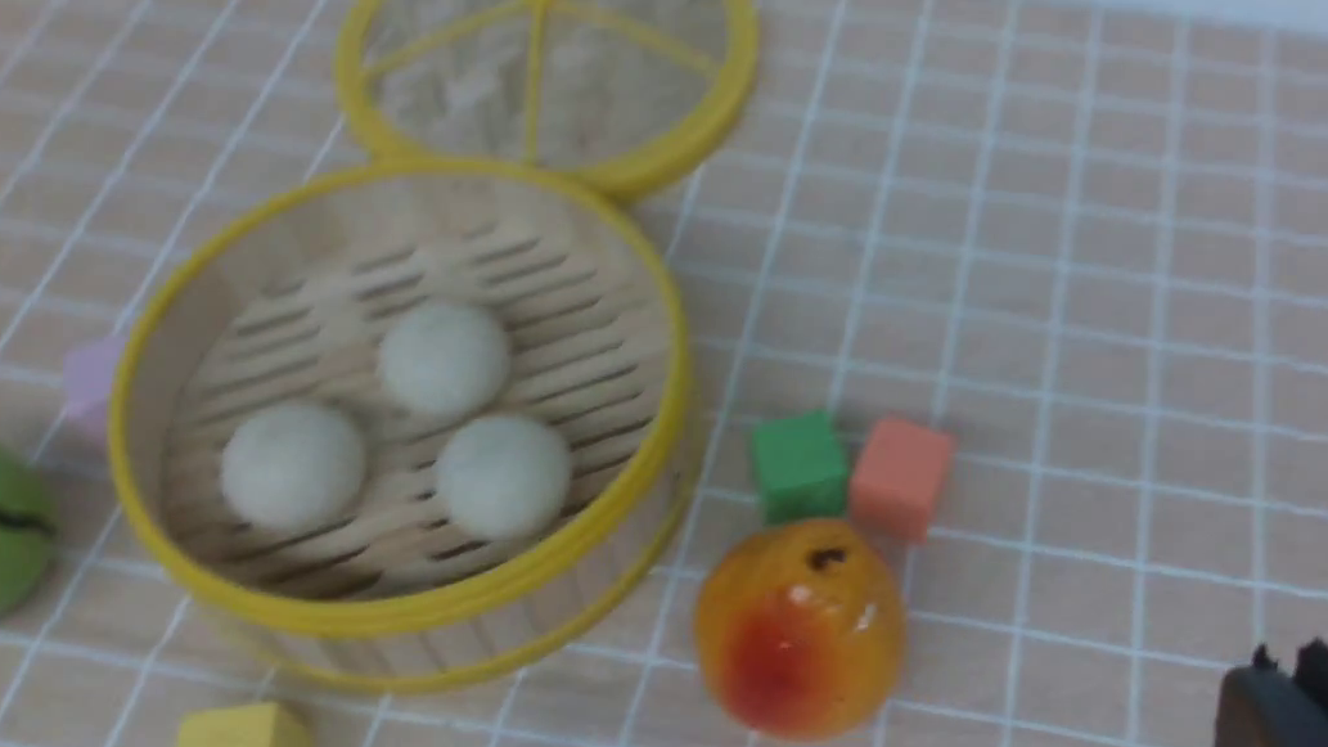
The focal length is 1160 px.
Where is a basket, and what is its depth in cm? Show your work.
Position in the image: (388, 606)
Endpoints: (110, 454), (689, 399)
Span in pixels = √((689 − 110)² + (454 − 399)²) = 582 px
Real span ≈ 21.5 cm
Depth = focal length × real span / span in pixels = 1160 × 21.5 / 582 = 42.9 cm
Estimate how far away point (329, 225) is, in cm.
53.0
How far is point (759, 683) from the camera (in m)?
0.411
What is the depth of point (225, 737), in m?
0.416
